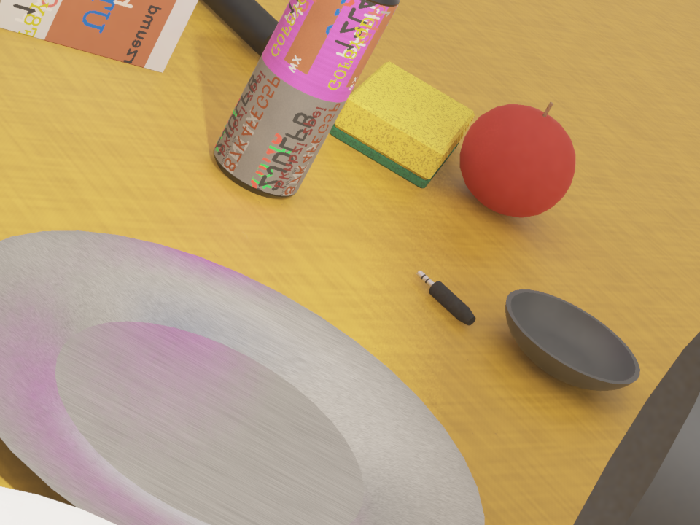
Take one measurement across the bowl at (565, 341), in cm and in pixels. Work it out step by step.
Physical size ≈ 8.1 cm
Endpoints: (506, 302), (629, 384)
Size in the image = √((629 − 506)² + (384 − 302)²) = 148 px
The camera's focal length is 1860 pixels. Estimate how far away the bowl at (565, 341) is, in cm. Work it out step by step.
Distance from the camera = focal length × physical size / size in the image = 1860 × 8.1 / 148 = 101.8 cm
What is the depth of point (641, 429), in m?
0.586
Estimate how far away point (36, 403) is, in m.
0.738
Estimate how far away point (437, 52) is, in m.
1.429
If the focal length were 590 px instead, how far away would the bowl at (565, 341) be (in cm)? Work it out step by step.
Distance from the camera = focal length × physical size / size in the image = 590 × 8.1 / 148 = 32.3 cm
